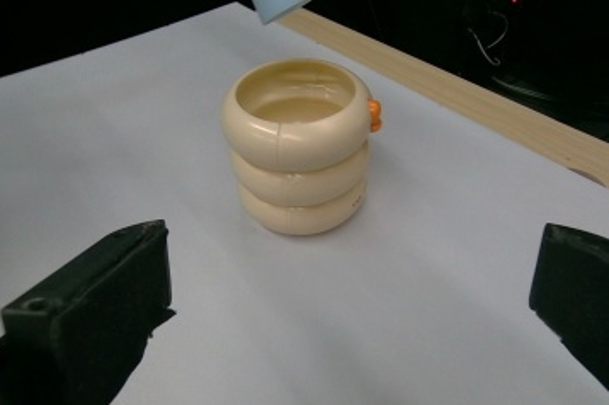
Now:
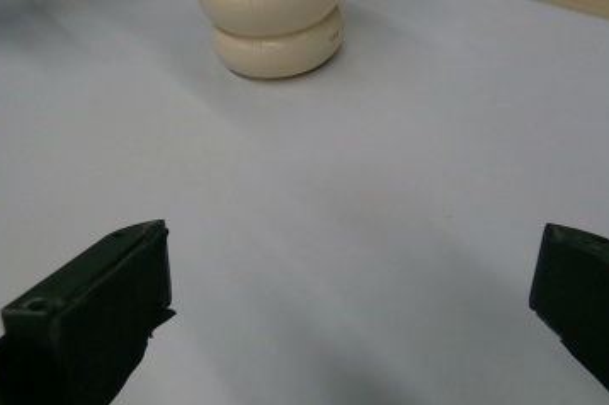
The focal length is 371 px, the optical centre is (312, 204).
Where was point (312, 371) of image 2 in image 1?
out of view
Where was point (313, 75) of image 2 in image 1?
[336, 232]
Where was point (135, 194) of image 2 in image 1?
[159, 367]
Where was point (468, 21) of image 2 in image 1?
[486, 179]
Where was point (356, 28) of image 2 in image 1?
[378, 174]
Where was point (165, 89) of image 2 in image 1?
[192, 230]
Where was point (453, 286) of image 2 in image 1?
out of view
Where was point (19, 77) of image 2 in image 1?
[52, 194]
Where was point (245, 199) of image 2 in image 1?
[266, 389]
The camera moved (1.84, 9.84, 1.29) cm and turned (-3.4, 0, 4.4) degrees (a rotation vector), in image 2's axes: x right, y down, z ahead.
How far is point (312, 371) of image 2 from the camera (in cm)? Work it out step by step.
Match in image 1: out of view, so can't triangulate
Estimated depth: about 14.7 cm
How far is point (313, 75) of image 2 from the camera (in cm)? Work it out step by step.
Match in image 1: (336, 232)
Lens distortion: small
Corrected for the turn = (336, 232) rotated by (3.4, 0, -4.4) degrees = (337, 208)
Shift in y = 208 - 75 = 133 px
Pixels from centre = 208 - 204 = 4 px
Depth = (focal length * move down - pixels from centre * move ahead) / shift = (371 * 9.84 - 4 * 1.29) / 133 = (3650.64 - 5.16) / 133 = 3645.48 / 133 = 27.4 cm
